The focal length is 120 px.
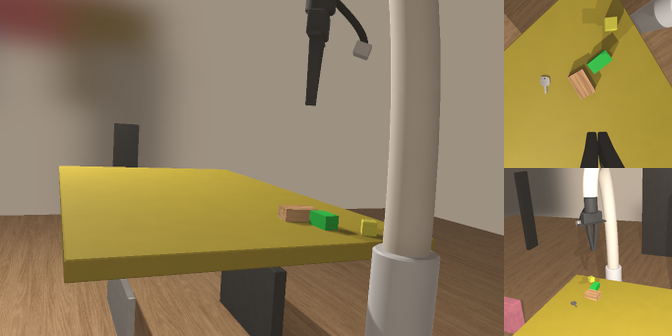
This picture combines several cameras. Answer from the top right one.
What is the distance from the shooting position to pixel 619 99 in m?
0.347

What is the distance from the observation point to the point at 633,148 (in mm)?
397

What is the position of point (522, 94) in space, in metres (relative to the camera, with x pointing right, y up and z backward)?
(-0.181, -0.029, -0.342)

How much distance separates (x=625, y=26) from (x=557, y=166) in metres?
0.471

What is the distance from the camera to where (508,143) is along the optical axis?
393 mm

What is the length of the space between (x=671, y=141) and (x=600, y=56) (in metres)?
0.350

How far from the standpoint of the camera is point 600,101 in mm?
349

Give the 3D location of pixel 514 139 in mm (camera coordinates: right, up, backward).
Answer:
(-231, -174, -388)

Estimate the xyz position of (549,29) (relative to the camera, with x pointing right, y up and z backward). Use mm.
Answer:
(-91, 128, -293)

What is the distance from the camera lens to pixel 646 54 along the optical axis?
1.016 ft

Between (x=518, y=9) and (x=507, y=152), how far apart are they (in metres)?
1.183

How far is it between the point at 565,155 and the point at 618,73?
314 millimetres

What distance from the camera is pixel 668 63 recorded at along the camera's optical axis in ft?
4.080

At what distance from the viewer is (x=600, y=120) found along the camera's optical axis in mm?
366

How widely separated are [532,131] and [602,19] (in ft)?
1.208

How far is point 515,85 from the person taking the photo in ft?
1.097

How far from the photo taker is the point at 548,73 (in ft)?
1.065
